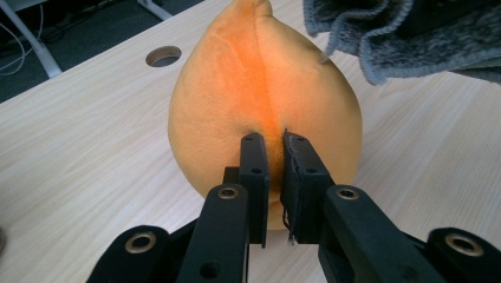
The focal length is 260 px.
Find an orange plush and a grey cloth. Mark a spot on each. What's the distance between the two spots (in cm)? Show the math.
Orange plush: pixel (256, 85), depth ~ 10.4 cm
Grey cloth: pixel (457, 48), depth ~ 12.1 cm
Offset across the image ~ 9.9 cm
Depth offset = 12.1 - 10.4 = 1.7 cm
Distance = sqrt(offset across the image**2 + depth offset**2) = sqrt(9.9**2 + 1.7**2) = 10.0 cm
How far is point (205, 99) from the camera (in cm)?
10.9
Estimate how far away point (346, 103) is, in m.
0.119
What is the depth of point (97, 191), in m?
0.229
